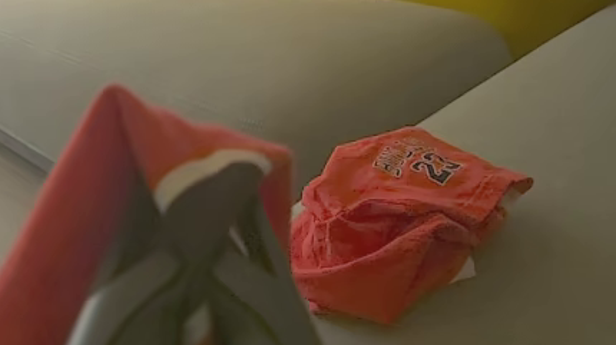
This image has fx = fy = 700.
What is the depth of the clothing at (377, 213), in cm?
50.9
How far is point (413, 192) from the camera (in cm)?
51.5
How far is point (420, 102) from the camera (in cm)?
99.2
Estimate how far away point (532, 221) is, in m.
0.577
